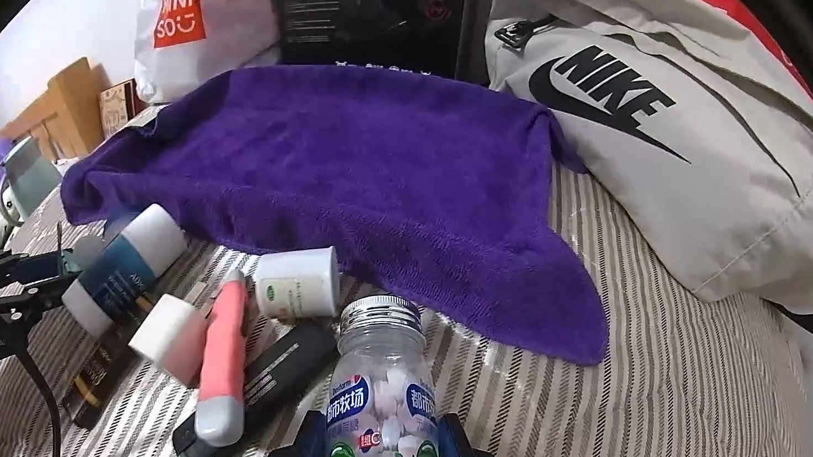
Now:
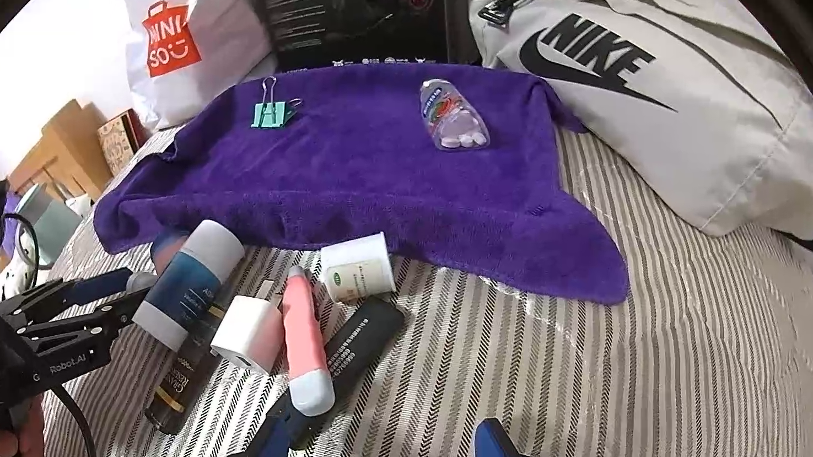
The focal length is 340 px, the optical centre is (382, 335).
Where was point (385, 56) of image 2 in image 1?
[390, 64]
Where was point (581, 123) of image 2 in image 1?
[582, 162]
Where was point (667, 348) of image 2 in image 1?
[640, 418]
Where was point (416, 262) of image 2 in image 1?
[369, 286]
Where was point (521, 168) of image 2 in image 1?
[507, 199]
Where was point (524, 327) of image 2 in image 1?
[479, 379]
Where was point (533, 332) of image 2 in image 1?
[489, 386]
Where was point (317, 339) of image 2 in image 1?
[237, 358]
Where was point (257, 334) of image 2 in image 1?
[173, 342]
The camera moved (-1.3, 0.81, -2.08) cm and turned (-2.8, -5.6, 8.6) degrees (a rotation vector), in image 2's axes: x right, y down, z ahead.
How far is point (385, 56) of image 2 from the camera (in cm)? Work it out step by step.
Match in image 1: (390, 64)
Lens distortion: too large to triangulate
Depth ≈ 27.6 cm
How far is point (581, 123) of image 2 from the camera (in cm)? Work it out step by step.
Match in image 1: (582, 162)
Lens distortion: too large to triangulate
Depth ≈ 20.5 cm
